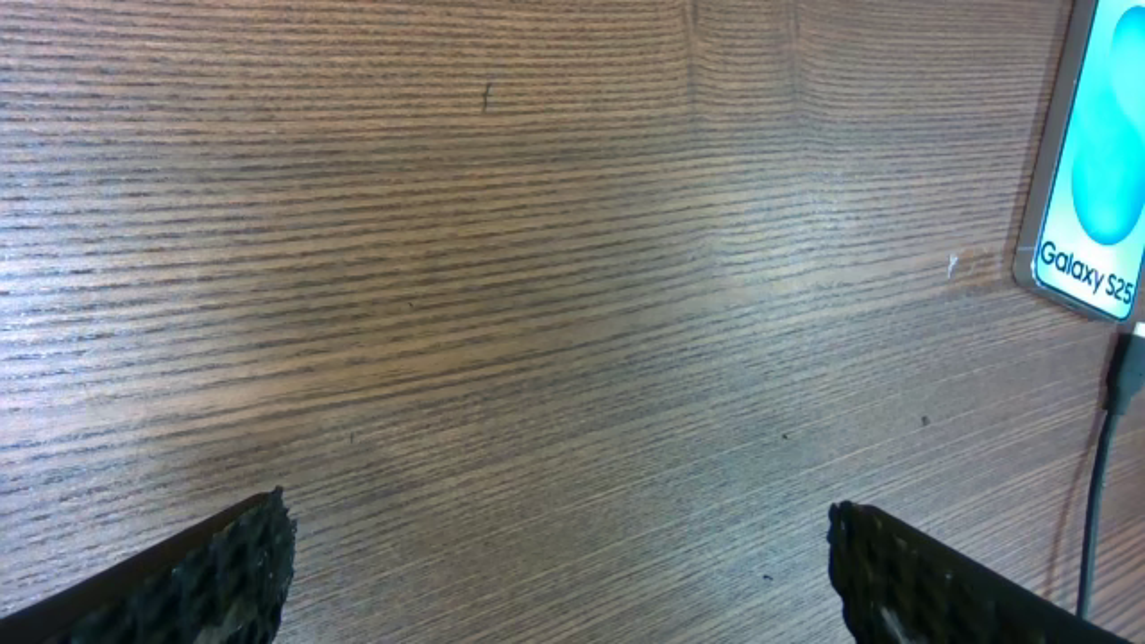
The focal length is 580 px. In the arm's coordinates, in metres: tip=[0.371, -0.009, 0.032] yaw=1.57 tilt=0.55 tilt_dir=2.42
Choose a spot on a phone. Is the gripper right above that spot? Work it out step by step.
Phone: at (1079, 258)
Where the gripper would land: (493, 454)
Error right in the image ~ 0.230 m
Error up in the image ~ 0.054 m
Image right, in the arm's axes = (cos(yaw), sin(yaw)) = (cos(1.57), sin(1.57)) = (0.001, 1.000)
Image up, in the arm's axes = (-sin(yaw), cos(yaw)) = (-1.000, 0.001)
Move = error right * image right + error up * image up = 0.230 * (0.001, 1.000) + 0.054 * (-1.000, 0.001) = (-0.054, 0.230) m
Goal = tip + move = (0.371, -0.009) + (-0.054, 0.230) = (0.317, 0.221) m
Distance to move = sqrt((-0.054)**2 + 0.230**2) = 0.236 m
Lined up (within 0.02 m)? 0.236 >= 0.02, so no
